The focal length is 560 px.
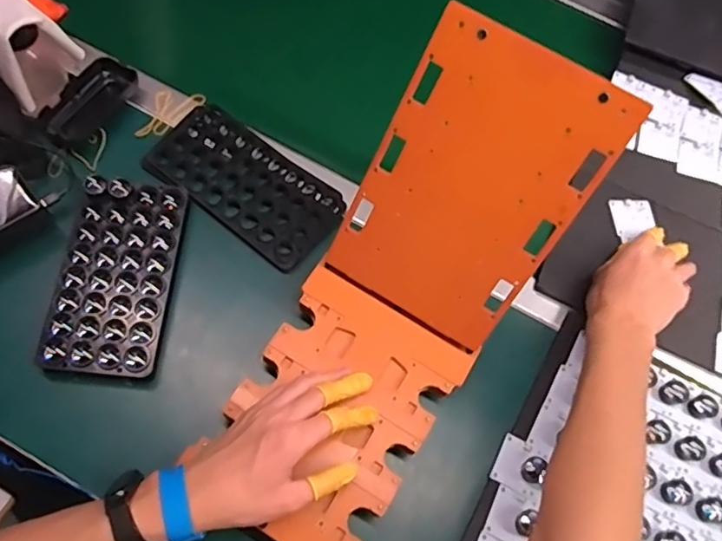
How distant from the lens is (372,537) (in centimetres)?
47.2

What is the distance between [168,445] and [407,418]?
210 millimetres

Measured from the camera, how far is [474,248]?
1.549 feet

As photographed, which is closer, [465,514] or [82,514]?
[82,514]

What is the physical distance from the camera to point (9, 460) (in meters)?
0.487

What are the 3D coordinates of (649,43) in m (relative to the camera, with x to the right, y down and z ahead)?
(0.339, -0.266, 0.694)

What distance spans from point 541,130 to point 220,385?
1.126 ft

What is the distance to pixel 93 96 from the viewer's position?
1.969 feet

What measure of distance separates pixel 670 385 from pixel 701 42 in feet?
1.422

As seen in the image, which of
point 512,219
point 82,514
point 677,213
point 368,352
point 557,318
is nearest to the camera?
point 82,514

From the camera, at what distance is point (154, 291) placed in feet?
1.669

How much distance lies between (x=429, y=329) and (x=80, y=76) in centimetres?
45.4

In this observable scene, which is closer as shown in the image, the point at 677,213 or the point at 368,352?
the point at 368,352

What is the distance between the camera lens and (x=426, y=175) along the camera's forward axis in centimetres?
46.5

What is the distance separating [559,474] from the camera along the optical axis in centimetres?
40.5

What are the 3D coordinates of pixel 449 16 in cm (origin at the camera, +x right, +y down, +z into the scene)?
(6.3, -18.2, 41.7)

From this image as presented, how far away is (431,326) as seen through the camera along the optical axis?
1.675ft

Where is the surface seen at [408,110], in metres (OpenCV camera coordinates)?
(0.037, -0.125, 0.451)

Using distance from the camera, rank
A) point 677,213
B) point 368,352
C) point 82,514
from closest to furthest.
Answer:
point 82,514
point 368,352
point 677,213

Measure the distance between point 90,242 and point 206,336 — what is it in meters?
0.143

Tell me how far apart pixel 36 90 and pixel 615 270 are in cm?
61.0

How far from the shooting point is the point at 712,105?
69.5 centimetres

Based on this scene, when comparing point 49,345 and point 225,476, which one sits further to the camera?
point 49,345
